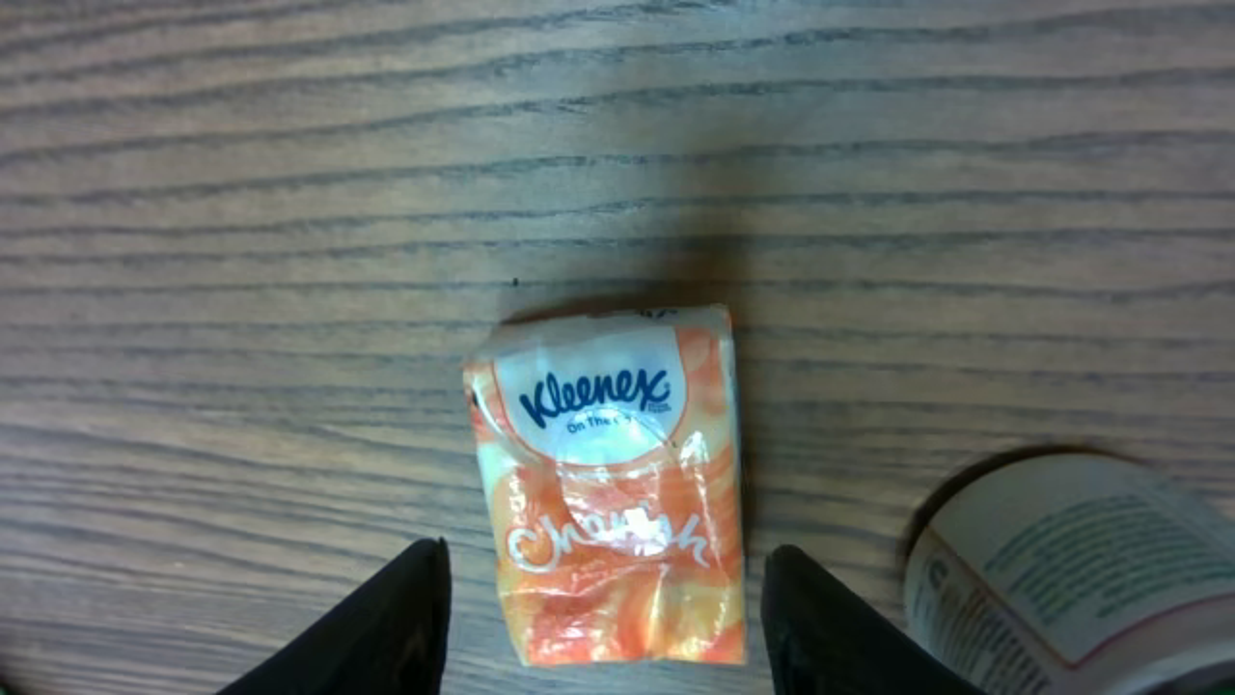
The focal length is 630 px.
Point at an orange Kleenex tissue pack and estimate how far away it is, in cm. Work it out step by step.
Location: (603, 392)
Edge pixels: (488, 500), (737, 484)
Size in pixels = √((737 − 488)² + (500 − 484)²) = 250 px
True size ≈ 4.9 cm
Distance from the camera = focal length × true size ÷ size in pixels = 630 × 4.9 ÷ 250 = 12.3 cm
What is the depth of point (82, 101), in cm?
13.5
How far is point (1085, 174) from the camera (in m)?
0.120
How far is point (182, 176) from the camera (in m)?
0.138
